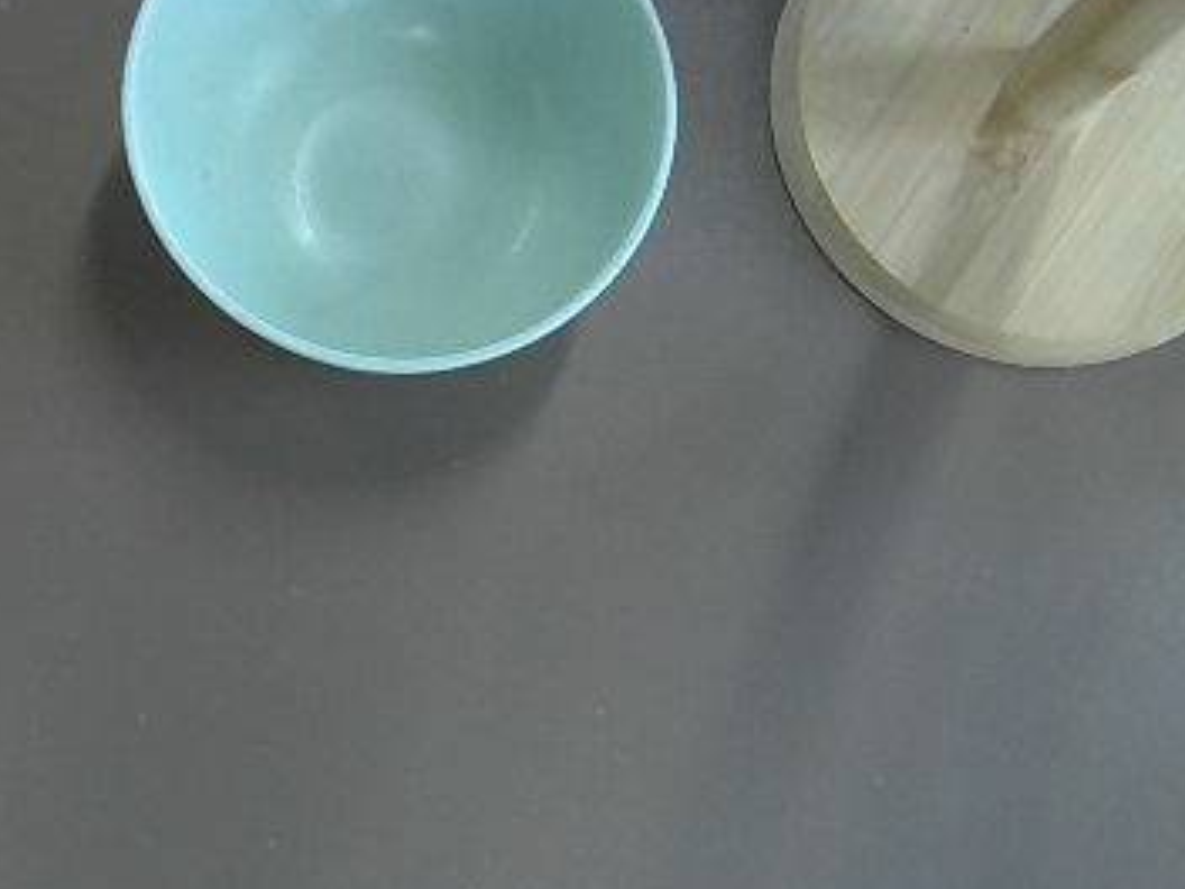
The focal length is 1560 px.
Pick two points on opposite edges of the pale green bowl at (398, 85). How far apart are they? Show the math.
Actual size ≈ 13.3 cm
Edge pixels: (126, 109), (674, 109)
Size in the image = 674 - 126 = 548 px
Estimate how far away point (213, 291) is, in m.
0.37
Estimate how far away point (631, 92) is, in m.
0.39
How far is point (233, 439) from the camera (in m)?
0.42
